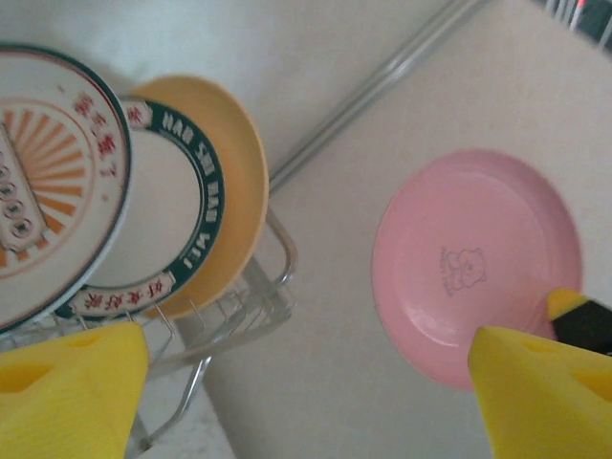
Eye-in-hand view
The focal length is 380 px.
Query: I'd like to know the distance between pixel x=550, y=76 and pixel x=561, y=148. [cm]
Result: Roughly 12.7 cm in a straight line.
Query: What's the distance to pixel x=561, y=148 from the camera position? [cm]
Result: Around 59.4 cm.
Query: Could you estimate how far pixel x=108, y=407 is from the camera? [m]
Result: Roughly 0.079 m from the viewpoint.
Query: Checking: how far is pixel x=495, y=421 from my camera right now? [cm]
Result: Its depth is about 8.3 cm.
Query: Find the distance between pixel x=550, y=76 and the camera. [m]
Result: The camera is 0.614 m from pixel x=550, y=76.
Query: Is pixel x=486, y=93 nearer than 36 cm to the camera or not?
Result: no
